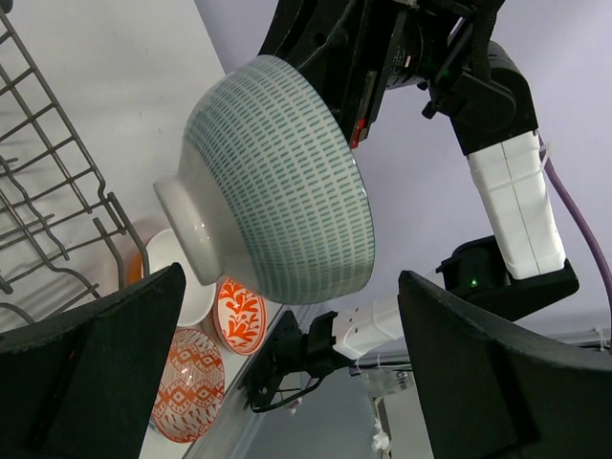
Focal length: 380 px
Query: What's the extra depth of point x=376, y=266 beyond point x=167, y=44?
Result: 25.1 cm
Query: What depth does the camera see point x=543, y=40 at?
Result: 60.6 cm
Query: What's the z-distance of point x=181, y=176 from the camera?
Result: 14.3 cm
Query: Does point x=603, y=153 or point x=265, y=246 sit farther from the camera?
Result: Point x=603, y=153
